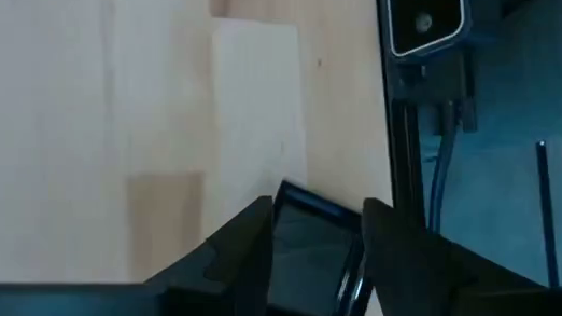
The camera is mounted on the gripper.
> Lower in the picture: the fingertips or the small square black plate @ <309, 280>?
the small square black plate @ <309, 280>
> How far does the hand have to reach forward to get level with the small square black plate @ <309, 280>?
approx. 37 mm
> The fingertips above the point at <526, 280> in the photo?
yes
